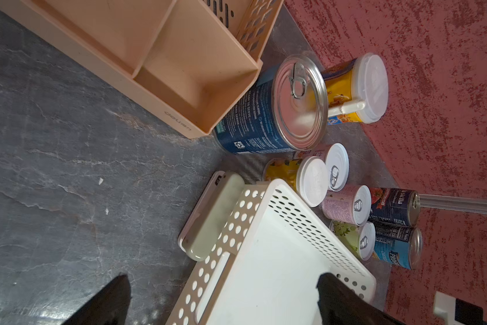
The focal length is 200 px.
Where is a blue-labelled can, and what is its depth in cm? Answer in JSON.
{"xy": [277, 120], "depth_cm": 17.0}
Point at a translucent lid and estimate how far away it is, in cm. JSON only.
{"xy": [369, 79], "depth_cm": 19.7}
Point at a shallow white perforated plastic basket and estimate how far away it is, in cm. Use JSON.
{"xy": [247, 300], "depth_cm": 30.1}
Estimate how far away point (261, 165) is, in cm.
31.6
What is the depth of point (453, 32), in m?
0.301
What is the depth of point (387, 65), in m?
0.383
